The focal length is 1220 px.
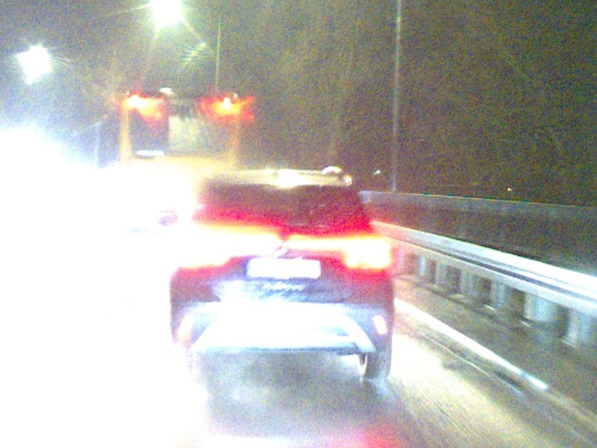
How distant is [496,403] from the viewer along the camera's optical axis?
319 inches

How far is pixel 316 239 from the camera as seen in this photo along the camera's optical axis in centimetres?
828

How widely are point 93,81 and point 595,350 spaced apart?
50358 millimetres

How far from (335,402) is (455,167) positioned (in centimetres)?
2362

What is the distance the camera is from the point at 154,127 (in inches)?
967

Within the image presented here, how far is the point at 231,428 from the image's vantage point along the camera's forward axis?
7.86m

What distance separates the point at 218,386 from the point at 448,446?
6.39ft

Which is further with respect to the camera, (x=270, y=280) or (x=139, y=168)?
(x=139, y=168)

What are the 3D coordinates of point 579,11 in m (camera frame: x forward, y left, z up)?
(34.52, -8.04, 5.79)

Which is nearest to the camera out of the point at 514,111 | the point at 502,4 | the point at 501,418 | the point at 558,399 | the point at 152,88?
the point at 501,418

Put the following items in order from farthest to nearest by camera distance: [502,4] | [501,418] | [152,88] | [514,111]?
1. [514,111]
2. [502,4]
3. [152,88]
4. [501,418]

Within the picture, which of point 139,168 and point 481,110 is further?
point 481,110

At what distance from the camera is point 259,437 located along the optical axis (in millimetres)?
7067

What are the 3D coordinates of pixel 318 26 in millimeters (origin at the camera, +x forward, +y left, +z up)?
(38271, -623, 5952)

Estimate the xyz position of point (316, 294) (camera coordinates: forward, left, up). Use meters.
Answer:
(8.23, -0.12, -0.45)

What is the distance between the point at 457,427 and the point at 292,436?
3.27ft

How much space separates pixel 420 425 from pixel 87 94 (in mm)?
52460

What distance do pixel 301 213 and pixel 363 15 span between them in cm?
3198

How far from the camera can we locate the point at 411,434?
310 inches

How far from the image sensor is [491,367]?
975 centimetres

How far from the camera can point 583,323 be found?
1047 cm

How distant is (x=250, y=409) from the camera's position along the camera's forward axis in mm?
7854

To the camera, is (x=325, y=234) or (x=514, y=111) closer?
(x=325, y=234)
